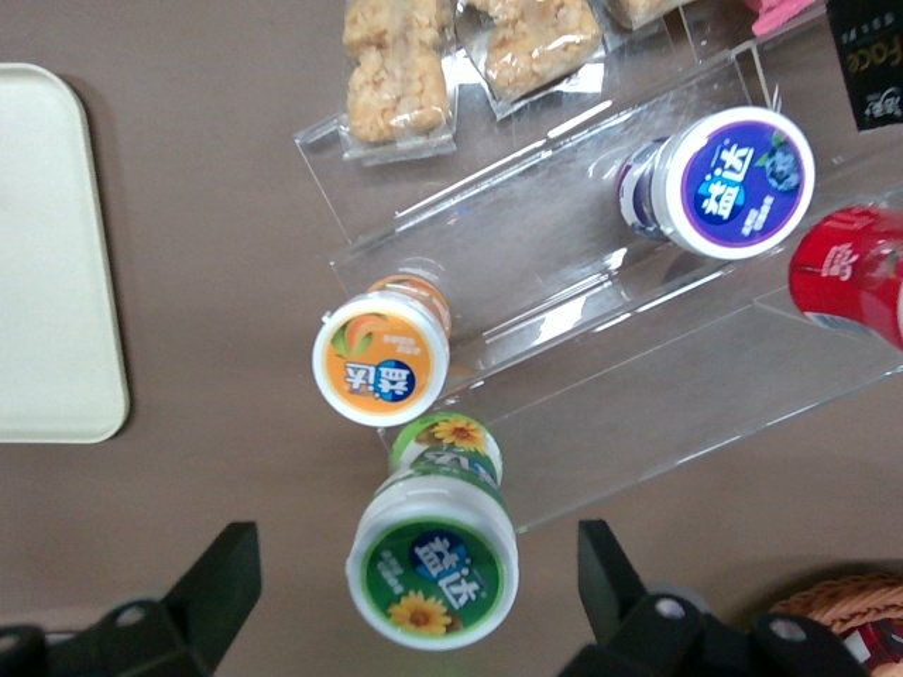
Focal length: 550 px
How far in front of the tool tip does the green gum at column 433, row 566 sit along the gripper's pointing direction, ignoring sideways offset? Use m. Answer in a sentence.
Along the gripper's pointing direction, the green gum at column 433, row 566 lies ahead of the fingertips by 0.012 m.

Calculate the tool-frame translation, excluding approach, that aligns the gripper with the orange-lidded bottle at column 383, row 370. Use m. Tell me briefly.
Move 0.021 m left and 0.032 m up.

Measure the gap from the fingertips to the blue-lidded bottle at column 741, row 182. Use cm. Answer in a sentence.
Measured at the fingertips, my distance to the blue-lidded bottle at column 741, row 182 is 16.6 cm.

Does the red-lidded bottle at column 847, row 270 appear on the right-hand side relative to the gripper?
Yep

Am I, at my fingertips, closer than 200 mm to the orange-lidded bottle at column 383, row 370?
Yep

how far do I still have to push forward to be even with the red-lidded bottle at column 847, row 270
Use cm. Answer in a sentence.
The approach depth from the fingertips to the red-lidded bottle at column 847, row 270 is about 4.8 cm.

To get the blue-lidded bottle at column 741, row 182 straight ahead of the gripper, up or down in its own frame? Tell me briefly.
You'd move up.

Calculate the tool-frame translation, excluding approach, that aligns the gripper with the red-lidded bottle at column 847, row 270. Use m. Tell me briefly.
Move the gripper 0.149 m right and 0.073 m up.

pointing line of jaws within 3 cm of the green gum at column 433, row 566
Yep

